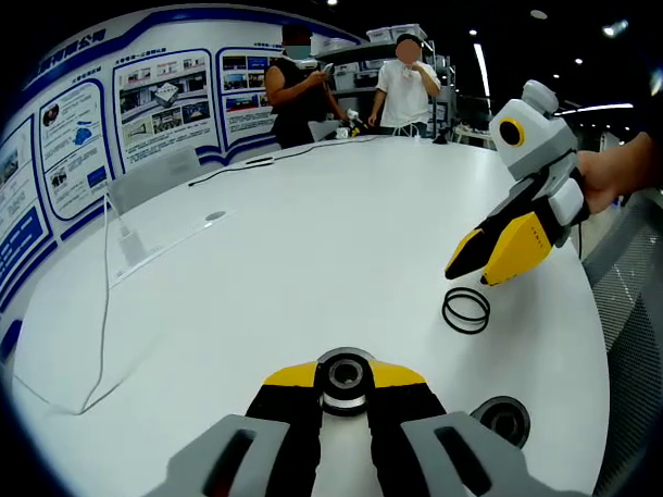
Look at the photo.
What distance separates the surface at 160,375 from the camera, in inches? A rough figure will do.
Approximately 5 inches.
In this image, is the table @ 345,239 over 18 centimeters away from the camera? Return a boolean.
true
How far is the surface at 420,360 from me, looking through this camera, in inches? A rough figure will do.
Roughly 5 inches.
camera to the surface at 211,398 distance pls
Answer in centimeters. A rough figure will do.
Depth: 12 centimeters.
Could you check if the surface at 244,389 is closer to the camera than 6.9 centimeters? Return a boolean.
false
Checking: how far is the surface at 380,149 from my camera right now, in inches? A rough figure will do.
Looks like 35 inches.
